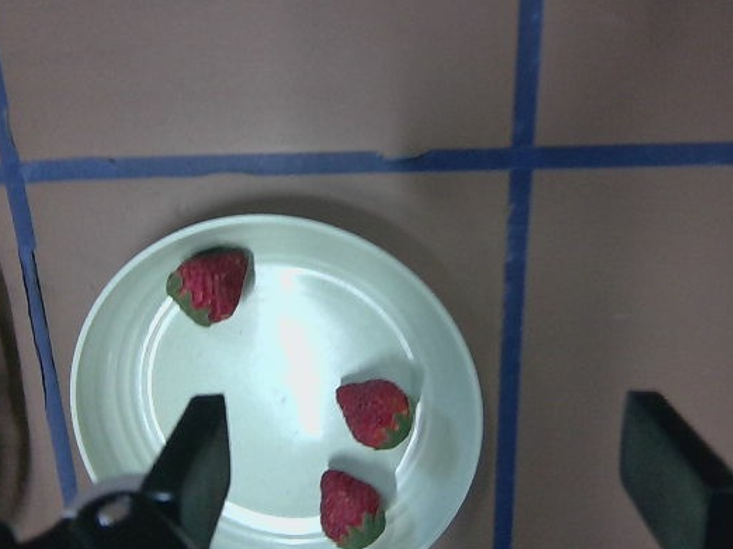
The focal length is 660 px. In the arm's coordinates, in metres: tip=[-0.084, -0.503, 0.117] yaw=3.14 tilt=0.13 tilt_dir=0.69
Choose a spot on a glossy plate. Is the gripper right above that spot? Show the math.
Glossy plate: at (332, 312)
Spot straight below the gripper: (440, 260)
Error right in the picture: about -0.047 m
Error up in the picture: about -0.023 m
Picture right, in the arm's axes = (cos(yaw), sin(yaw)) = (cos(3.14), sin(3.14)) = (-1.000, 0.002)
Picture up, in the arm's axes = (-sin(yaw), cos(yaw)) = (-0.002, -1.000)
Move = error right * picture right + error up * picture up = -0.047 * (-1.000, 0.002) + (-0.023) * (-0.002, -1.000) = (0.047, 0.023) m
Goal = tip + move = (-0.084, -0.503) + (0.047, 0.023) = (-0.037, -0.480) m
Distance to move = sqrt(0.047^2 + 0.023^2) = 0.052 m
Lined up (within 0.02 m)? 0.052 >= 0.02, so no
